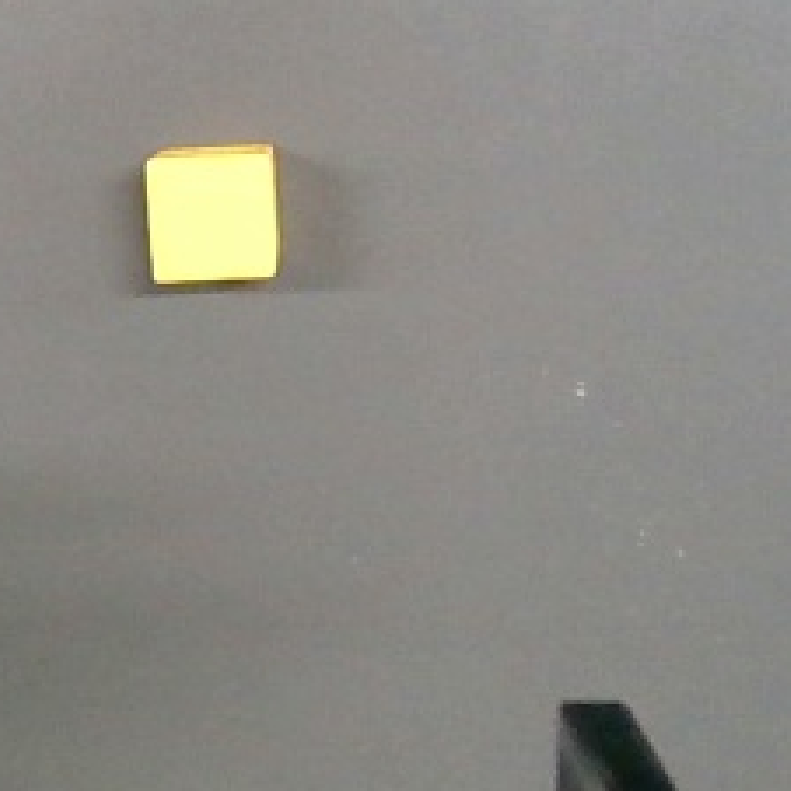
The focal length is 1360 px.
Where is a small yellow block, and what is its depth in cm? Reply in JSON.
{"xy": [208, 197], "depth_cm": 54.4}
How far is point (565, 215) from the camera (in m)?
0.585
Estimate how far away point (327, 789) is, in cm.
63.0
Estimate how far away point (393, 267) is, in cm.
59.2
